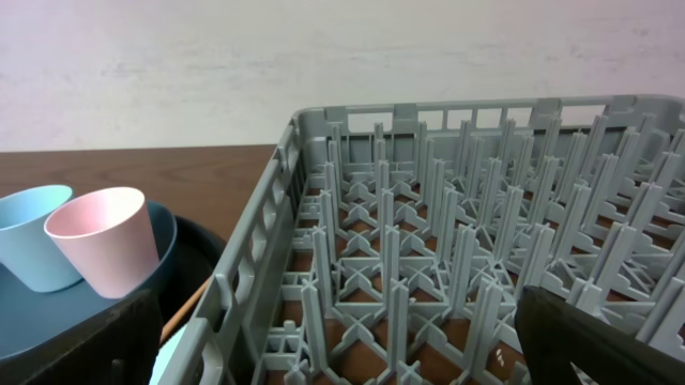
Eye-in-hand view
**With sorted(objs, key=lambda o: -o.x), would the light-blue cup appear before or after a detection at the image's centre column?**
After.

**Bucketing x into two bins where bin 0 is the right half, which does the light-blue cup fall in, column 0 or column 1?**
Column 1.

